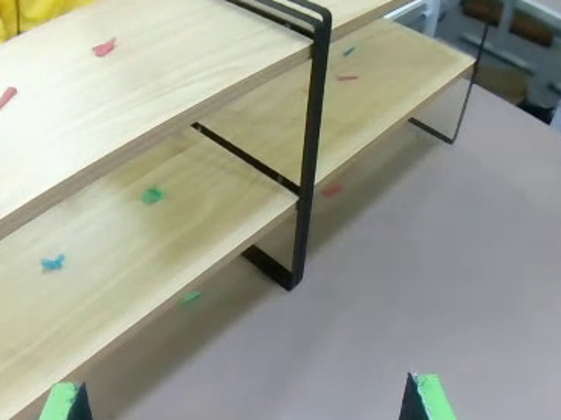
the can @ 266,154 camera depth ... Can not visible.
depth order the shelves @ 55,132 vs point 263,226 - farther ... Point 263,226.
